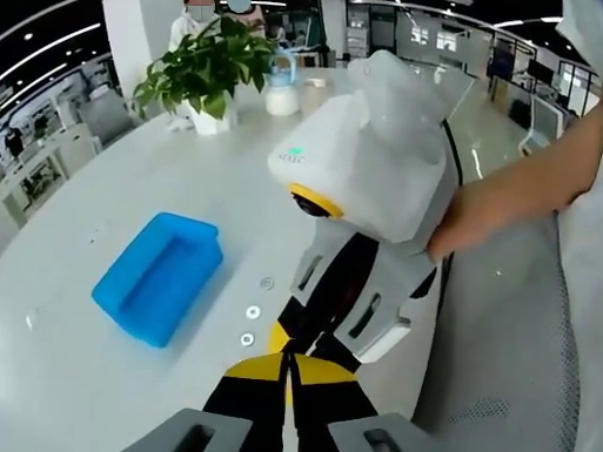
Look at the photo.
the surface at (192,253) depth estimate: 33.8cm
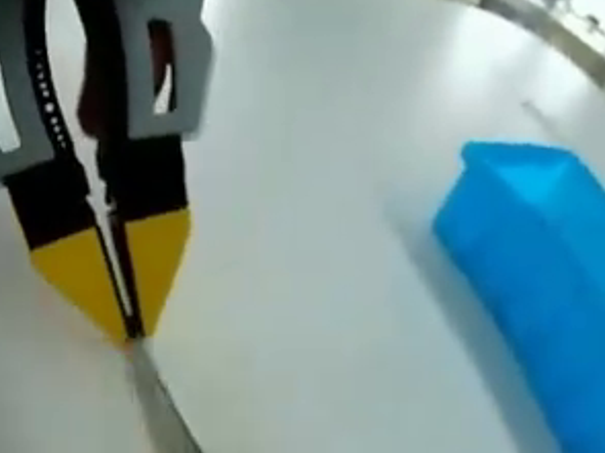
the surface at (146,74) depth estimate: 11.1cm
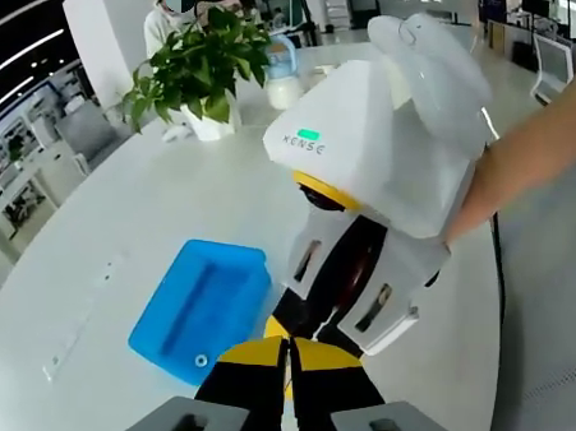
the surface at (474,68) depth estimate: 6.3cm
